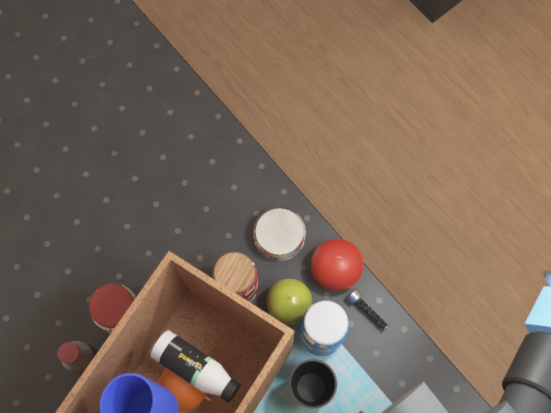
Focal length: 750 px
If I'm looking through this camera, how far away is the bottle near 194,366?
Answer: 100.5 cm
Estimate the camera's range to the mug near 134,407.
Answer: 103.4 cm
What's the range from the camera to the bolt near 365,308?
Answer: 119.5 cm
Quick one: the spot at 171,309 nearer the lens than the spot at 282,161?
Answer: yes
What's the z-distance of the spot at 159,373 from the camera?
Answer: 118.1 cm
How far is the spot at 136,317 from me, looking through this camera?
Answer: 101.7 cm
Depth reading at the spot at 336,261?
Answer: 115.7 cm
